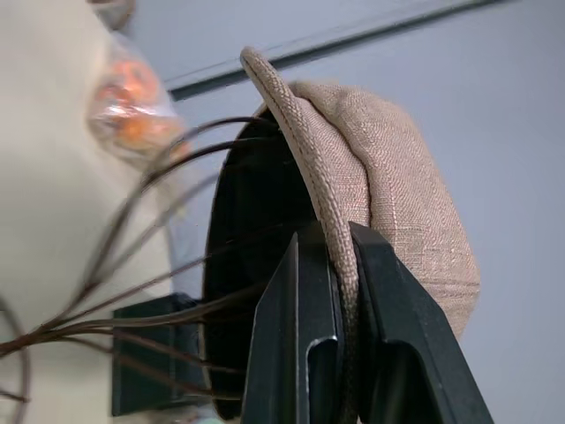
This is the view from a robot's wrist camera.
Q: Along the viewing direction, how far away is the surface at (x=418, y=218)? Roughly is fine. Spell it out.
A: four inches
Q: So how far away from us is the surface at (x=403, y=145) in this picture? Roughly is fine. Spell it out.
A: five inches
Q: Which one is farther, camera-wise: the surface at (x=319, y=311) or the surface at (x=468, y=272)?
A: the surface at (x=468, y=272)
